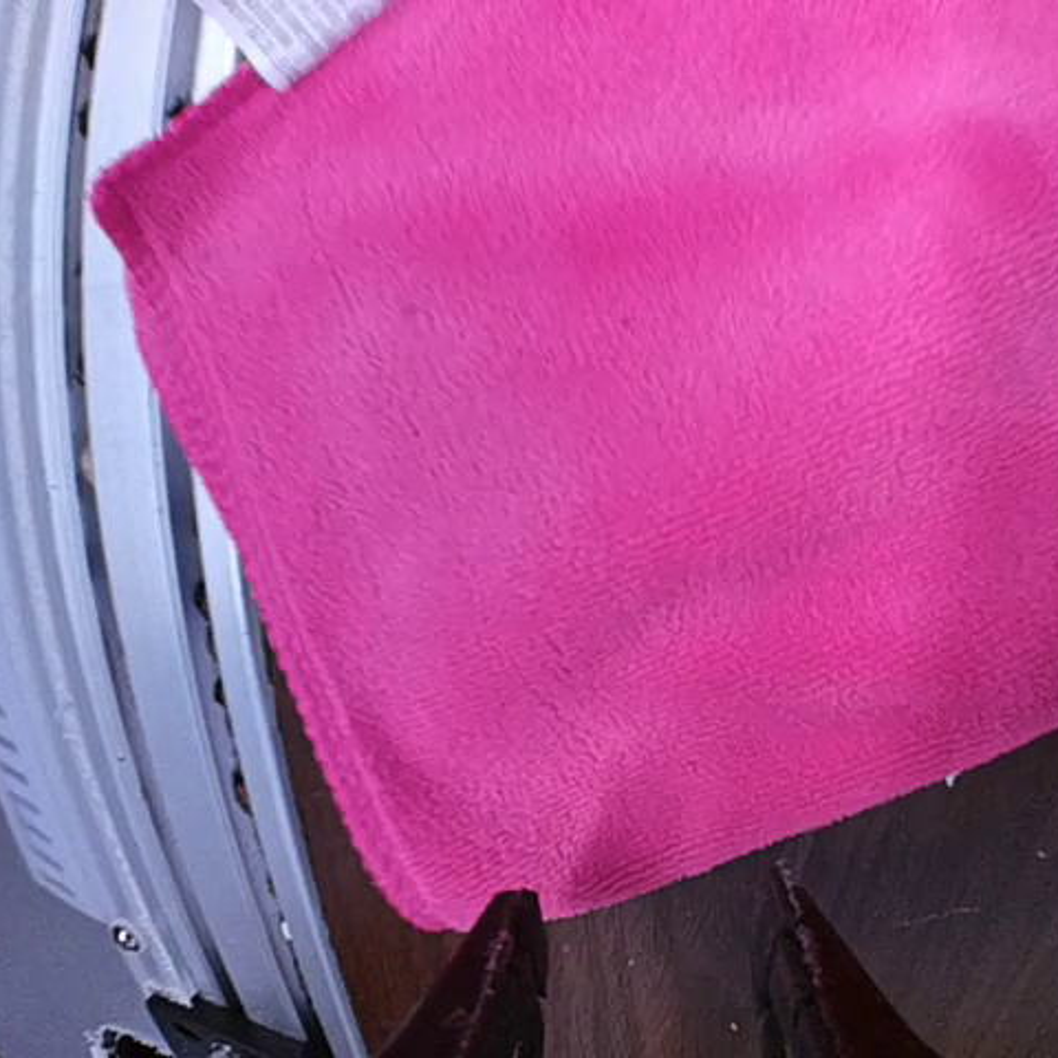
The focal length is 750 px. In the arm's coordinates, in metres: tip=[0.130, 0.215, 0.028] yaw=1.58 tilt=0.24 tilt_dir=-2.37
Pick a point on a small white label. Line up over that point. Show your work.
Small white label: pixel (287, 38)
Where the gripper would land: (669, 847)
Error right in the picture ≈ -0.052 m
Error up in the picture ≈ 0.123 m
Picture right, in the arm's axes = (cos(yaw), sin(yaw)) = (cos(1.58), sin(1.58)) = (-0.009, 1.000)
Picture up, in the arm's axes = (-sin(yaw), cos(yaw)) = (-1.000, -0.009)
Move = error right × picture right + error up × picture up = -0.052 × (-0.009, 1.000) + 0.123 × (-1.000, -0.009) = (-0.123, -0.053) m
Target = tip + move = (0.130, 0.215) + (-0.123, -0.053) = (0.007, 0.162) m
Length of the move = √((-0.123)² + (-0.053)²) = 0.134 m
Lined up before moving (within 0.02 m)? 0.134 ≥ 0.02, so no
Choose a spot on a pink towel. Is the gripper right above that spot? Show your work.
Pink towel: pixel (724, 413)
Where the gripper would land: (669, 847)
Error right in the picture ≈ 0.007 m
Error up in the picture ≈ 0.067 m
Picture right, in the arm's axes = (cos(yaw), sin(yaw)) = (cos(1.58), sin(1.58)) = (-0.009, 1.000)
Picture up, in the arm's axes = (-sin(yaw), cos(yaw)) = (-1.000, -0.009)
Move = error right × picture right + error up × picture up = 0.007 × (-0.009, 1.000) + 0.067 × (-1.000, -0.009) = (-0.067, 0.006) m
Target = tip + move = (0.130, 0.215) + (-0.067, 0.006) = (0.063, 0.221) m
Length of the move = √((-0.067)² + 0.006²) = 0.067 m
Lined up (within 0.02 m)? 0.067 ≥ 0.02, so no
